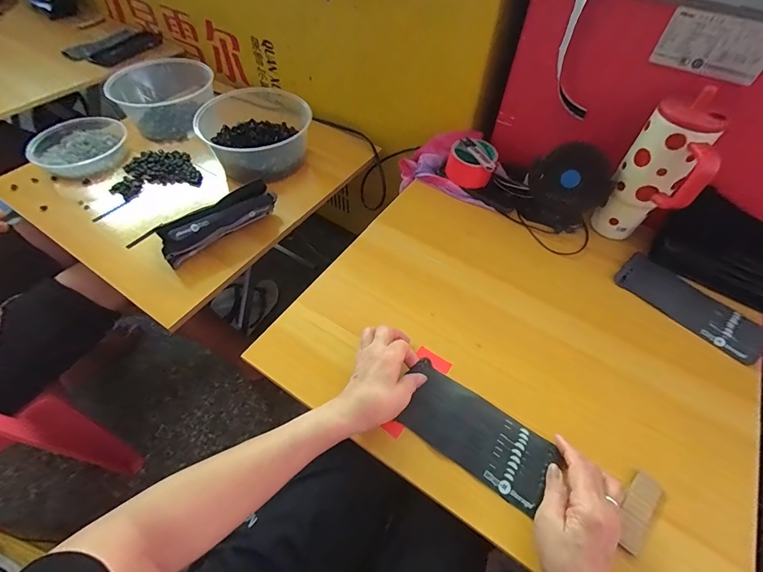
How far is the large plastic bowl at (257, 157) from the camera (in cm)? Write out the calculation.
Edges: (192, 121), (312, 121)
Physical size ≈ 25.6 cm
Apparent size = 312 - 192 = 120 px
Focal length ≈ 360 px
Distance from the camera = focal length · physical size / apparent size = 360 · 25.6 / 120 = 76.8 cm
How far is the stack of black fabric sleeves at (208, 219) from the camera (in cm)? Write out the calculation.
Edges: (163, 257), (273, 193)
Physical size ≈ 22.9 cm
Apparent size = √((273 - 163)² + (257 - 193)²) = 127 px
Distance from the camera = focal length · physical size / apparent size = 360 · 22.9 / 127 = 64.9 cm
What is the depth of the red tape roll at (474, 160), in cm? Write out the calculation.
Edges: (445, 164), (497, 163)
Physical size ≈ 9.8 cm
Apparent size = √((497 - 445)² + (164 - 163)²) = 52 px
Distance from the camera = focal length · physical size / apparent size = 360 · 9.8 / 52 = 67.8 cm
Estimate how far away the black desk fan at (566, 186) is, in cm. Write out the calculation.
Edges: (526, 185), (612, 185)
Physical size ≈ 14.5 cm
Apparent size = 612 - 526 = 86 px
Distance from the camera = focal length · physical size / apparent size = 360 · 14.5 / 86 = 60.7 cm
